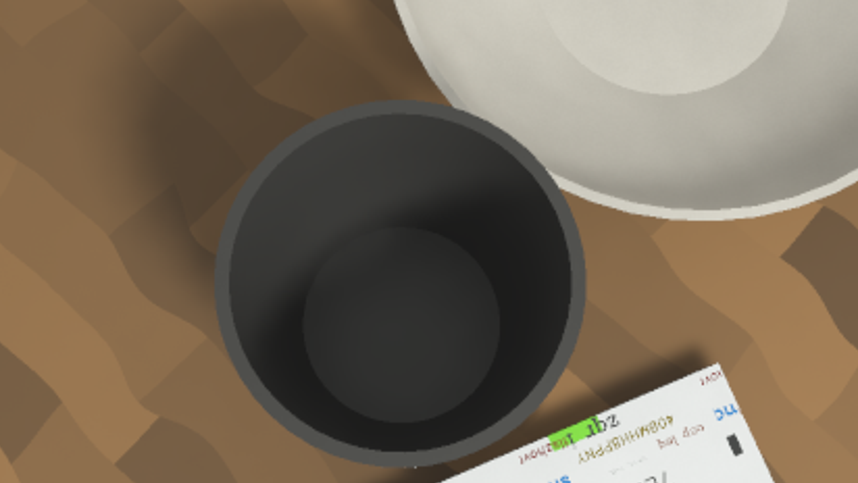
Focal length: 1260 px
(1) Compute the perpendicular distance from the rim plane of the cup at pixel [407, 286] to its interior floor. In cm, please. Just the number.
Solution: 8
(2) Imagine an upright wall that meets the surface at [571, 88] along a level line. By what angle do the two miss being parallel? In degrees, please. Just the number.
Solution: 59
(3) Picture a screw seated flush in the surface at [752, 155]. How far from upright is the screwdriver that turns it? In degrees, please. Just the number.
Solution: 38
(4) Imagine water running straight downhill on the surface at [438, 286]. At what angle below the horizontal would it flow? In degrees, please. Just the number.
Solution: 0
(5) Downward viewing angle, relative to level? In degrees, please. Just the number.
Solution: 79
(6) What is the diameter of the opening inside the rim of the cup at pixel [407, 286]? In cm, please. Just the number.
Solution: 8
